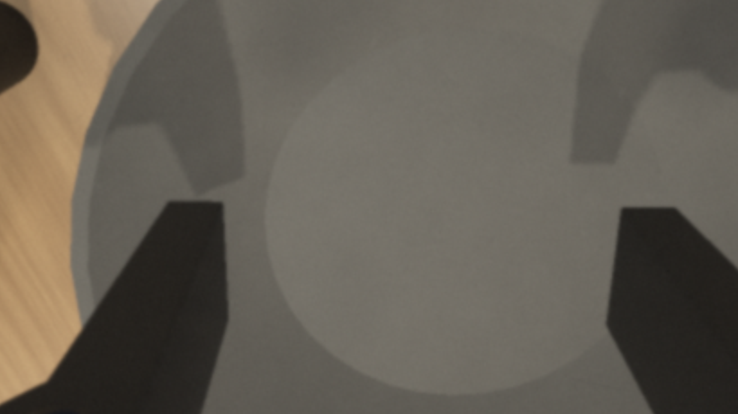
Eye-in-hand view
the plate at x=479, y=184 fingertip range (centimeters):
3.6
up-down alignment to the spot at x=62, y=15, tool frame (centimeters; use signs: + is up):
3.3
the spot at x=62, y=15 axial distance ahead of gripper (centimeters):
3.6
